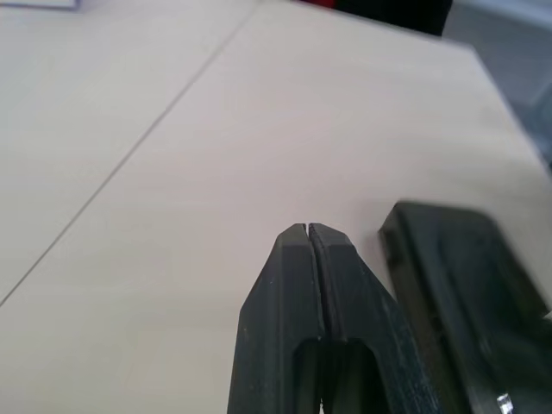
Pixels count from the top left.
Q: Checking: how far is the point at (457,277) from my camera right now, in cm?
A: 21.5 centimetres
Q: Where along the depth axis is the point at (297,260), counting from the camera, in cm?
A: 7.1 centimetres
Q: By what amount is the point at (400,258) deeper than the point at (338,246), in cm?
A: 15.2 centimetres
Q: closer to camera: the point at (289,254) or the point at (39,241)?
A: The point at (289,254)
